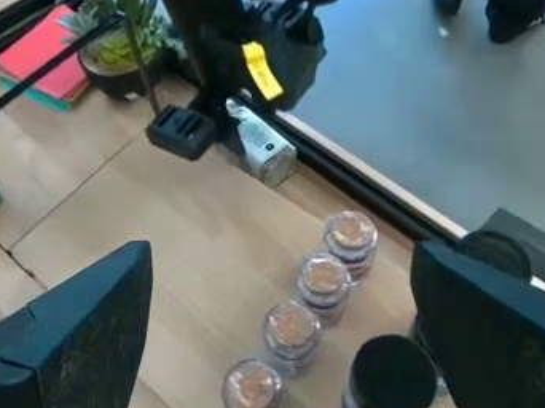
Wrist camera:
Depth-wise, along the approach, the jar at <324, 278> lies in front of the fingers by 21.8 cm.
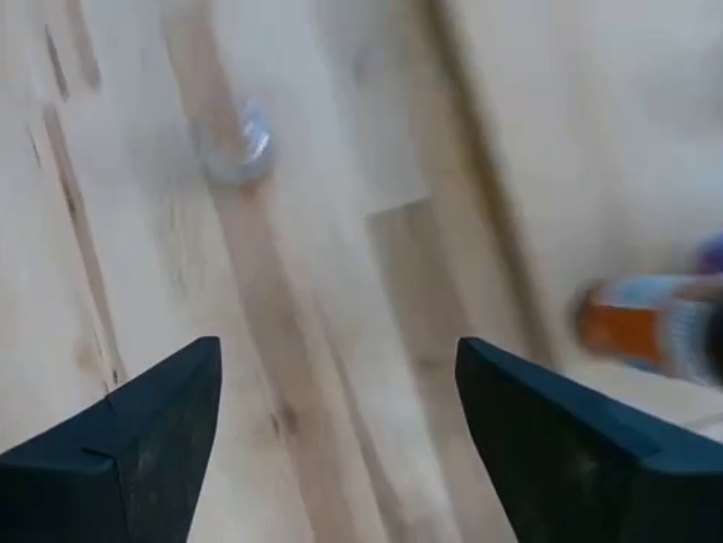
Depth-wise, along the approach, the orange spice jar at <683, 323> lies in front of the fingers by 6.9 cm.
